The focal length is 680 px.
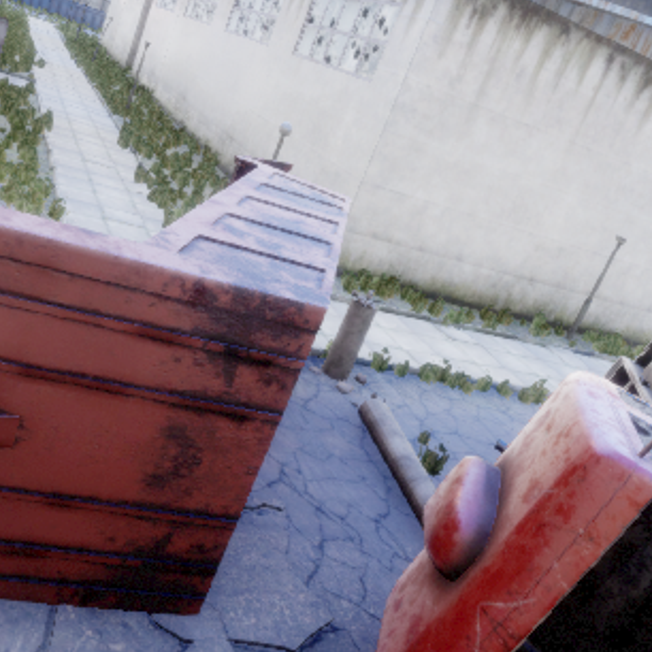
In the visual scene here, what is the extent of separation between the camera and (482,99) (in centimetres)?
1725

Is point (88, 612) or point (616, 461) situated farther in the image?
point (88, 612)

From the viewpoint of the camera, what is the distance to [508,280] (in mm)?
20549

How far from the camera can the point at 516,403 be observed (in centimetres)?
1471

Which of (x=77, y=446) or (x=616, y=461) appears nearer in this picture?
(x=616, y=461)

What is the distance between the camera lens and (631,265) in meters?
22.3

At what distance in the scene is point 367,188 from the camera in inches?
675

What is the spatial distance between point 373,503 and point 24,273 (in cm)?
605

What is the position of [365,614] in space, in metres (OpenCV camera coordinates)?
(0.34, 2.82, 7.34)

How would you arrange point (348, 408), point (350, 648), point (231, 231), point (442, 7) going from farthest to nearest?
point (442, 7), point (348, 408), point (350, 648), point (231, 231)

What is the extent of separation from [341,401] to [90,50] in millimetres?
47280

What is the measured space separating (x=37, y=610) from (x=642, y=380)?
875 centimetres

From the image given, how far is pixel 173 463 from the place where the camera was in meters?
5.46

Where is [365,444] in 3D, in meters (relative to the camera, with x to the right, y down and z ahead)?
(0.53, 1.67, 10.51)

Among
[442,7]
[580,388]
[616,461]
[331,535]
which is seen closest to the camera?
[616,461]

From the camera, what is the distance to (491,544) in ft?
17.2

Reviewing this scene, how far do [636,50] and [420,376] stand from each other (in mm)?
11441

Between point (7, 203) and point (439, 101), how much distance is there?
1048cm

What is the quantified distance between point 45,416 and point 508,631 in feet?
11.3

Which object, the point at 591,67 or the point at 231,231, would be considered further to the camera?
the point at 591,67

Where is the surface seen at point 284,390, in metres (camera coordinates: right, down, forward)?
(-0.35, 0.48, 5.49)

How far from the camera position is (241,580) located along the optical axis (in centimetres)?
691

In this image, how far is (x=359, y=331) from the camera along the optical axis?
11.8m
